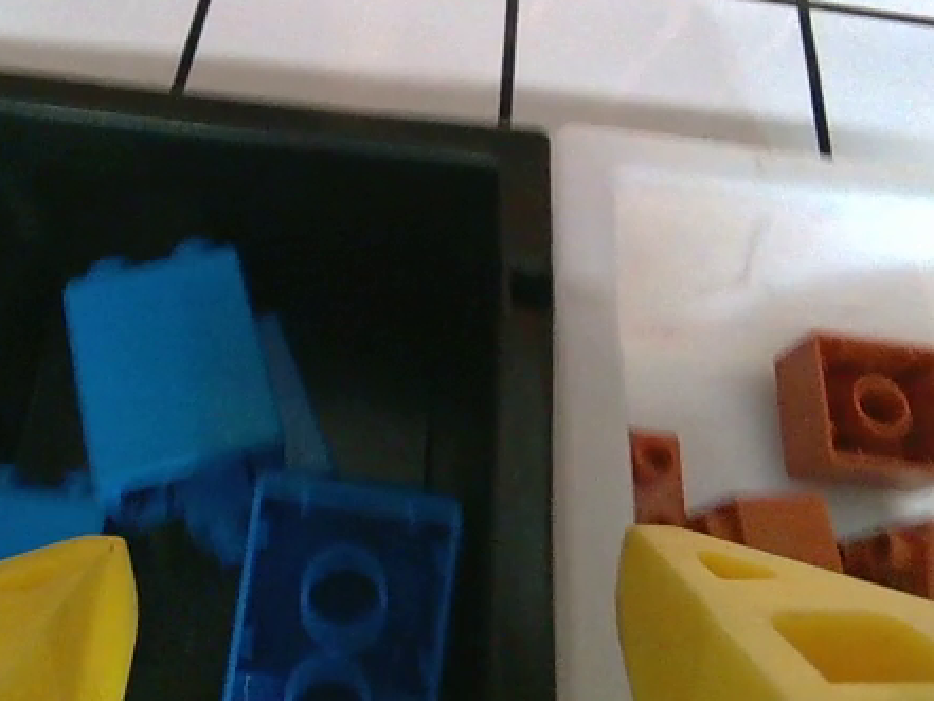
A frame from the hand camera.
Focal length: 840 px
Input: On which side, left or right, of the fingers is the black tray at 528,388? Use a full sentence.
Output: Measured against the claw, the black tray at 528,388 lies right.
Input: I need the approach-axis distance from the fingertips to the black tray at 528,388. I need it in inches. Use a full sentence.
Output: The approach depth from the fingertips to the black tray at 528,388 is about 1.7 in.
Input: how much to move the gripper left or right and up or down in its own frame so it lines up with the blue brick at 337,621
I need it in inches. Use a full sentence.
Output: The alignment correction needed for the blue brick at 337,621 in the gripper's frame is 0.2 in left and 1.2 in down.
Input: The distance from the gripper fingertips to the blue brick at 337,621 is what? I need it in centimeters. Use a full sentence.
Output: The Euclidean distance from the gripper fingertips to the blue brick at 337,621 is 3.7 cm.
